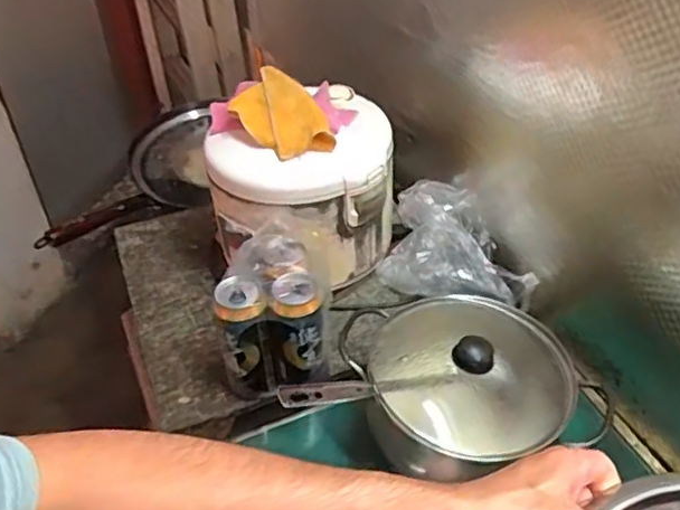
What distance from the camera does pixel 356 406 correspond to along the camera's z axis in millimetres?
848

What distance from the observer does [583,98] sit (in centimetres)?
74.4

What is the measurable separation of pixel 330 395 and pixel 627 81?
1.441ft

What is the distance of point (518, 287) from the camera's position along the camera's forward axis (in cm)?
91.5

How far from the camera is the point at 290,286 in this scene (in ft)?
2.569

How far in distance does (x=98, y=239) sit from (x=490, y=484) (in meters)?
2.081

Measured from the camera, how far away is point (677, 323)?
710mm

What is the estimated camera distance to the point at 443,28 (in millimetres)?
1684

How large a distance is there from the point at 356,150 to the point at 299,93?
0.112 metres

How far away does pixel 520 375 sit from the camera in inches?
30.12

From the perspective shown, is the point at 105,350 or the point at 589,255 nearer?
the point at 589,255

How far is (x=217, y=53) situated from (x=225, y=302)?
1376 mm

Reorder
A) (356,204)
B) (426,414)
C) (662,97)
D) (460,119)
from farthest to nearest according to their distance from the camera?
(460,119), (356,204), (426,414), (662,97)

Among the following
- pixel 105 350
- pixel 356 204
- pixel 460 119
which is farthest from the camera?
pixel 105 350

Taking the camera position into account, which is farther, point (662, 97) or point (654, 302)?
point (654, 302)

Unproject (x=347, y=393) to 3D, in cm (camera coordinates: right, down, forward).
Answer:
(0.8, 14.2, 68.4)

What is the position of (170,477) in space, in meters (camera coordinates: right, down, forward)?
(-0.093, 0.122, 0.370)

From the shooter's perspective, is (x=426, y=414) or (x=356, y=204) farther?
(x=356, y=204)

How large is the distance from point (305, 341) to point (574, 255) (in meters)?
0.388

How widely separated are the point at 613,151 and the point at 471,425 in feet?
1.183

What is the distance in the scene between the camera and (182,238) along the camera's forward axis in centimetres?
112.4

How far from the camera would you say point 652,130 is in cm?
66.4

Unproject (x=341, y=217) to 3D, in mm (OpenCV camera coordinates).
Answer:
(3, -51, 909)
